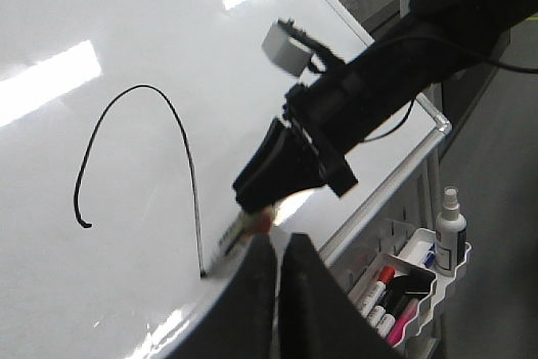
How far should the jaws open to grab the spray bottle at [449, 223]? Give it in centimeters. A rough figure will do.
about 4 centimeters
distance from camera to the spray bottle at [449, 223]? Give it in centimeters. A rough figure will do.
about 70 centimeters
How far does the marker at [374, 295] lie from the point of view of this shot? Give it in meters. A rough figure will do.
about 0.65 meters
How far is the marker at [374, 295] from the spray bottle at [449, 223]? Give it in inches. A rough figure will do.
about 6 inches
